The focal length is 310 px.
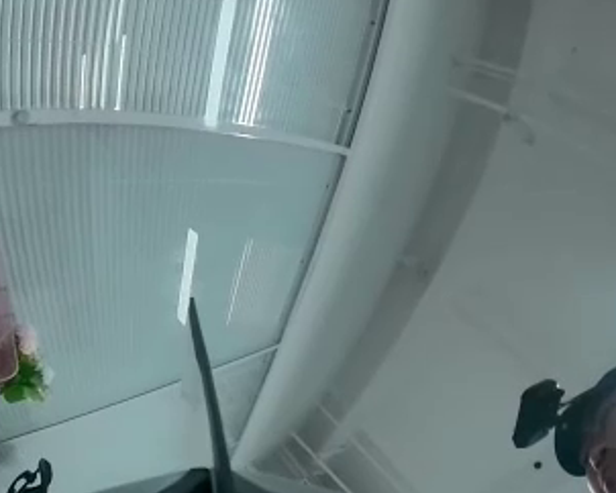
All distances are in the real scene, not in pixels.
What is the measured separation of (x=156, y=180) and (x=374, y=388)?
263.5cm

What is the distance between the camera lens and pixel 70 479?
3.132 ft

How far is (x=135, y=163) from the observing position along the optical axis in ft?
2.43

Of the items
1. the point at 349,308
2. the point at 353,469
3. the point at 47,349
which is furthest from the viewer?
the point at 353,469

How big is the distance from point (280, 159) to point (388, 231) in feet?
3.92

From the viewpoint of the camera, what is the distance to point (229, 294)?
1282mm

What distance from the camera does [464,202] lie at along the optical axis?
7.464ft

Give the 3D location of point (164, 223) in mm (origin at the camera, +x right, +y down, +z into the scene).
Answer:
(-428, -87, 884)

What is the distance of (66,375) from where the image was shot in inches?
30.63

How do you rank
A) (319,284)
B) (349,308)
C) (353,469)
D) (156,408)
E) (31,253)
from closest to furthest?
(31,253), (156,408), (319,284), (349,308), (353,469)

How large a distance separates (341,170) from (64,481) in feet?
6.93

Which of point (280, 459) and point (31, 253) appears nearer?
point (31, 253)

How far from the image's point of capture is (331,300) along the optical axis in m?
1.99

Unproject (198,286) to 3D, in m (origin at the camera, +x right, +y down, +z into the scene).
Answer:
(-0.411, 0.142, 1.119)

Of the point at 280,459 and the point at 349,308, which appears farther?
the point at 280,459

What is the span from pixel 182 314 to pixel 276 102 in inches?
33.07

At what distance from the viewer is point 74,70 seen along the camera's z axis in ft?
1.75

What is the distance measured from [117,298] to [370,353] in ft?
7.82

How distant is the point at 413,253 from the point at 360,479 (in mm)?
2388

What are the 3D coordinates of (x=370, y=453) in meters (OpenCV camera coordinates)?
(0.739, 2.006, 2.707)

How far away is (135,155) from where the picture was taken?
2.400ft

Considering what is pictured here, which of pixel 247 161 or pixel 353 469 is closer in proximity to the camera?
pixel 247 161

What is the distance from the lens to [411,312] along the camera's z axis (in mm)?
2528
